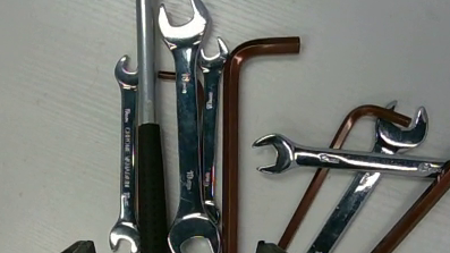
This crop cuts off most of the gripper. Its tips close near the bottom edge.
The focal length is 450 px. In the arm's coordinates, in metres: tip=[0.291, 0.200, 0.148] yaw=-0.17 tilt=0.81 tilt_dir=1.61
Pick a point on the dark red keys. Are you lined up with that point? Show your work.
Dark red keys: pixel (230, 169)
Going straight down, the gripper lands at: (224, 205)
Gap right in the picture ~ 0.004 m
Gap up in the picture ~ 0.023 m
Picture right, in the arm's axes = (cos(yaw), sin(yaw)) = (cos(-0.17), sin(-0.17)) = (0.986, -0.169)
Picture up, in the arm's axes = (-sin(yaw), cos(yaw)) = (0.169, 0.986)
Move = gap right * picture right + gap up * picture up = 0.004 * (0.986, -0.169) + 0.023 * (0.169, 0.986) = (0.008, 0.022) m
Target = tip + move = (0.291, 0.200) + (0.008, 0.022) = (0.299, 0.222) m
Distance to move = sqrt(0.008**2 + 0.022**2) = 0.023 m
Lined up (within 0.02 m)? 0.023 >= 0.02, so no
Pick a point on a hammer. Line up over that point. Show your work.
Hammer: pixel (151, 145)
Going straight down, the gripper lands at: (224, 205)
Gap right in the picture ~ -0.046 m
Gap up in the picture ~ 0.039 m
Picture right, in the arm's axes = (cos(yaw), sin(yaw)) = (cos(-0.17), sin(-0.17)) = (0.986, -0.169)
Picture up, in the arm's axes = (-sin(yaw), cos(yaw)) = (0.169, 0.986)
Move = gap right * picture right + gap up * picture up = -0.046 * (0.986, -0.169) + 0.039 * (0.169, 0.986) = (-0.039, 0.046) m
Target = tip + move = (0.291, 0.200) + (-0.039, 0.046) = (0.252, 0.246) m
Distance to move = sqrt((-0.039)**2 + 0.046**2) = 0.060 m
Already lined up (within 0.02 m)? 0.060 >= 0.02, so no
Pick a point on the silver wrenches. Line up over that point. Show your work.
Silver wrenches: pixel (188, 145)
Going straight down, the gripper lands at: (224, 205)
Gap right in the picture ~ -0.023 m
Gap up in the picture ~ 0.039 m
Picture right, in the arm's axes = (cos(yaw), sin(yaw)) = (cos(-0.17), sin(-0.17)) = (0.986, -0.169)
Picture up, in the arm's axes = (-sin(yaw), cos(yaw)) = (0.169, 0.986)
Move = gap right * picture right + gap up * picture up = -0.023 * (0.986, -0.169) + 0.039 * (0.169, 0.986) = (-0.016, 0.042) m
Target = tip + move = (0.291, 0.200) + (-0.016, 0.042) = (0.275, 0.242) m
Distance to move = sqrt((-0.016)**2 + 0.042**2) = 0.045 m
Already lined up (within 0.02 m)? 0.045 >= 0.02, so no
